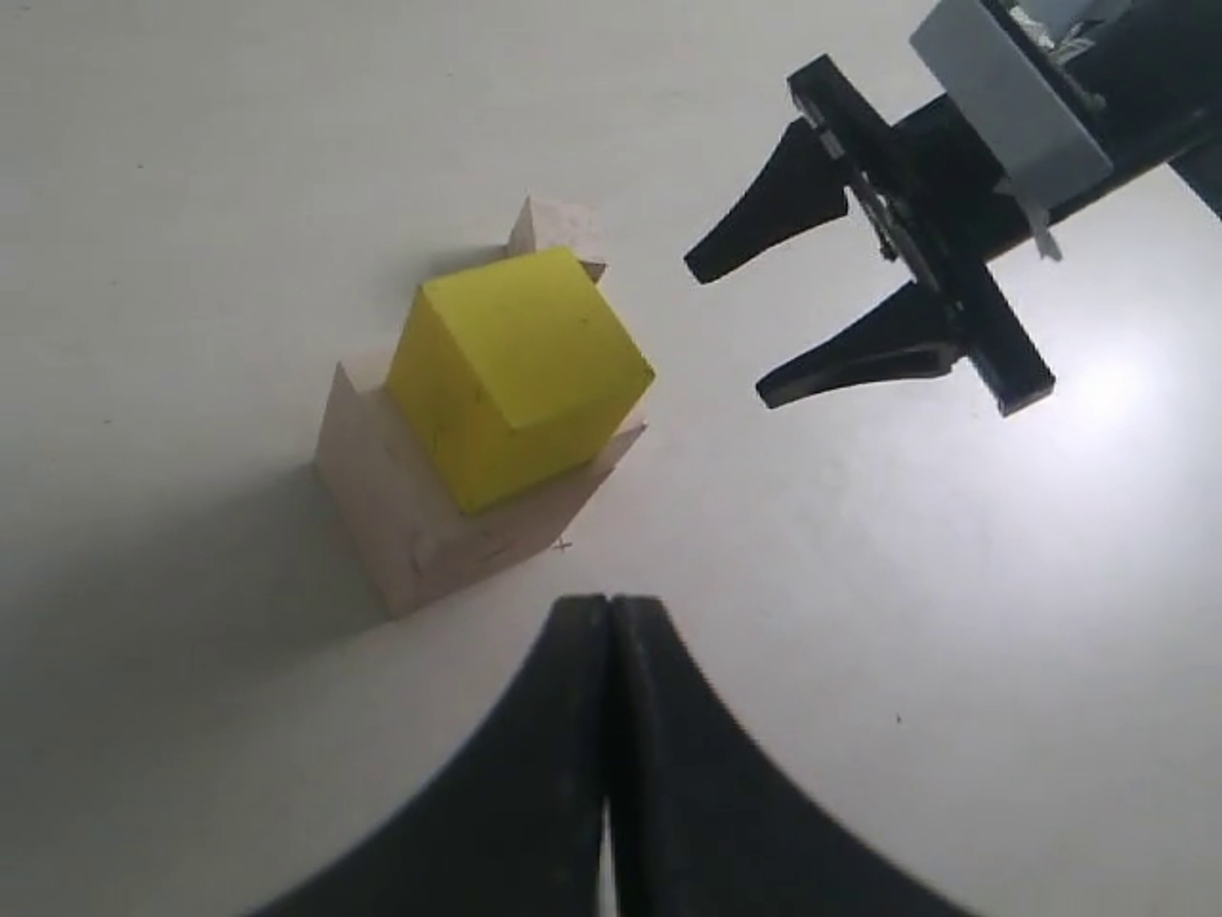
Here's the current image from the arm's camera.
Verify: width of the yellow cube seen at [520, 371] > 130 millimeters?
[A] Yes [B] No
B
Calculate the distance from the smaller wooden cube seen at [548, 224] to the yellow cube seen at [520, 371].
[A] 191 millimeters [B] 389 millimeters [C] 94 millimeters
A
